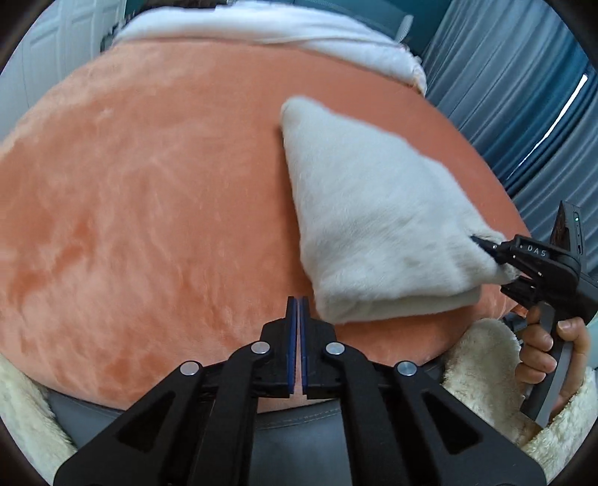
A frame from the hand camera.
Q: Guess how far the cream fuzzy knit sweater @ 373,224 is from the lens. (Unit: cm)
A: ~13.8 cm
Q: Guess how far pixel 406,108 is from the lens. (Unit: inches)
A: ~25.5 in
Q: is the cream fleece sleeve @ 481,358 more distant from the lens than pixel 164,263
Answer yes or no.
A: yes
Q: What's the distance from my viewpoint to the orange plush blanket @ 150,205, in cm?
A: ~16.6 cm
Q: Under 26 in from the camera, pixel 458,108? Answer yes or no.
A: no
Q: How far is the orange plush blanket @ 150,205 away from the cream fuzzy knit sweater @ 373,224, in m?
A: ~0.177 m
